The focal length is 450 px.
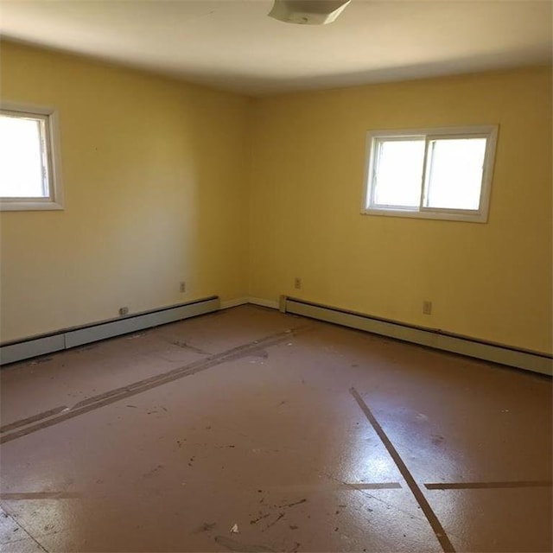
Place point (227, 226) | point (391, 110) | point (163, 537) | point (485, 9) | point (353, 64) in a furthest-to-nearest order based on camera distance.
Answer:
1. point (227, 226)
2. point (391, 110)
3. point (353, 64)
4. point (485, 9)
5. point (163, 537)

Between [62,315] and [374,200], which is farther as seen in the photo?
[374,200]

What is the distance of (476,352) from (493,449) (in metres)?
1.48

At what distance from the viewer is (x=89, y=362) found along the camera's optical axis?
357 cm

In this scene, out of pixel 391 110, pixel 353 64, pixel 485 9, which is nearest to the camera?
pixel 485 9

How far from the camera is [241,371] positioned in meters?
3.50

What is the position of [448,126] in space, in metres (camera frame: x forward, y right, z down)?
(3.84, 1.47, -1.28)

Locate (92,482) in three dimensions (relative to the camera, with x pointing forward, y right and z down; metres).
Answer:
(2.15, -0.88, 0.99)

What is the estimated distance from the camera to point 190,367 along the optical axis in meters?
3.55

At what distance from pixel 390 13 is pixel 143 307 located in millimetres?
3254

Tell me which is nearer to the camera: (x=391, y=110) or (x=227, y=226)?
(x=391, y=110)

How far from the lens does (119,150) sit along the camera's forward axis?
3.97 metres

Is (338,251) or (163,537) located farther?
(338,251)

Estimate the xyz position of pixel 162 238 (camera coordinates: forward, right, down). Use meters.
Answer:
(4.47, -1.14, -0.38)

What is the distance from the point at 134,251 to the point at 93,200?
2.01 ft

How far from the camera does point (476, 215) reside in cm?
381

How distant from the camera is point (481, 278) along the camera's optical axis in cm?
384

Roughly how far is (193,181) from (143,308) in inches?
55.3

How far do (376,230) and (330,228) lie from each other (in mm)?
524

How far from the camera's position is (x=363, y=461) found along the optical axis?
2395 mm

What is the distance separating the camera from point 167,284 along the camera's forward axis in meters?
4.60

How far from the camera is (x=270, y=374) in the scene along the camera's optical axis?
3.47m

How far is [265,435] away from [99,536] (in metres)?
1.03
